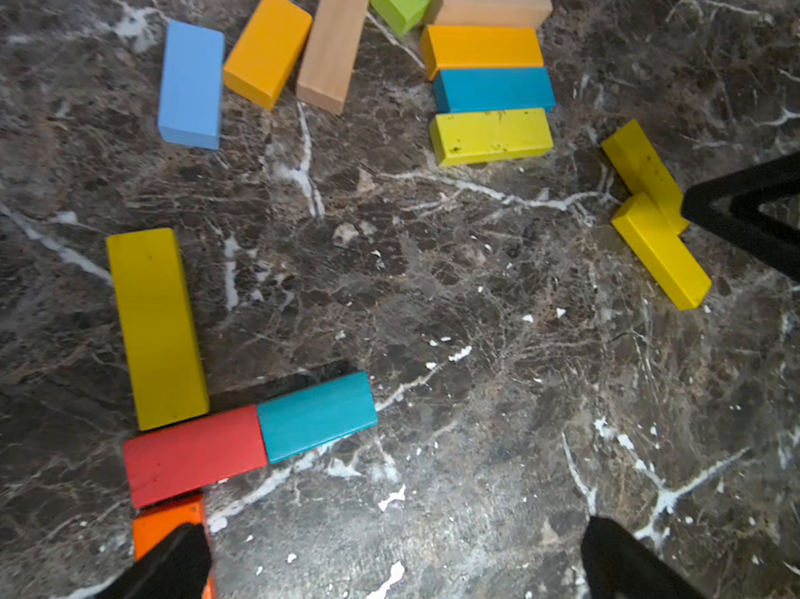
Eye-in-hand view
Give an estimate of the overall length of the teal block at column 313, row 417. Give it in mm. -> ~59 millimetres
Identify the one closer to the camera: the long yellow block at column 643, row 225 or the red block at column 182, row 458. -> the red block
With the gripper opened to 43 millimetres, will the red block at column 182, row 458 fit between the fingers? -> yes
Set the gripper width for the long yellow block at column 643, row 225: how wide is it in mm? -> ~33 millimetres
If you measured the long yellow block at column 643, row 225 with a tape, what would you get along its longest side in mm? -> ~96 millimetres
